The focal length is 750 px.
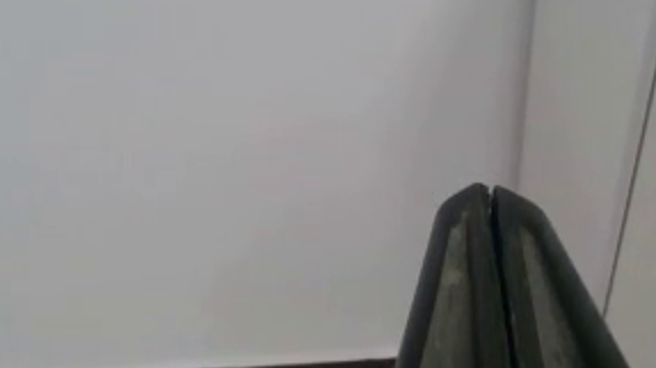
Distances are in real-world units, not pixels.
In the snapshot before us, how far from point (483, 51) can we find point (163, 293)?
427mm

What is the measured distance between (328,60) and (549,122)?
201mm

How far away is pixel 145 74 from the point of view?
0.678m

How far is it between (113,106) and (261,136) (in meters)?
0.131

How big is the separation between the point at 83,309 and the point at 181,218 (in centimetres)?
17.4

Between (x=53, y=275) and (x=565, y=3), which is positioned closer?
(x=565, y=3)

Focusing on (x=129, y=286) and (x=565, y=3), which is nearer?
(x=565, y=3)

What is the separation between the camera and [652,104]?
0.416 metres

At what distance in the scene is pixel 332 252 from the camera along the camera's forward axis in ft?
2.600

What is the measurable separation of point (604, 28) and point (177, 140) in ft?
1.331

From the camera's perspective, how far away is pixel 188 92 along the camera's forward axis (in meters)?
0.687

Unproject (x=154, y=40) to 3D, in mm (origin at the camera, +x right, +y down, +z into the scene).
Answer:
(-142, -119, 660)

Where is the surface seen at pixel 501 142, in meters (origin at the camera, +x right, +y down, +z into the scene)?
(0.170, -0.040, 0.714)

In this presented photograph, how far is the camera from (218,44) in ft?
2.171

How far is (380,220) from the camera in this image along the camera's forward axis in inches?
30.22

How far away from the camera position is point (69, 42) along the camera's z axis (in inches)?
26.13

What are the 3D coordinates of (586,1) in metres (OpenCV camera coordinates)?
(0.176, -0.124, 0.496)

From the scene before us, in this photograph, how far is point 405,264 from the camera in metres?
0.801

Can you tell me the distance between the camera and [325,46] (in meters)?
0.661

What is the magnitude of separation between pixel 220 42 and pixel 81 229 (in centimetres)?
25.4
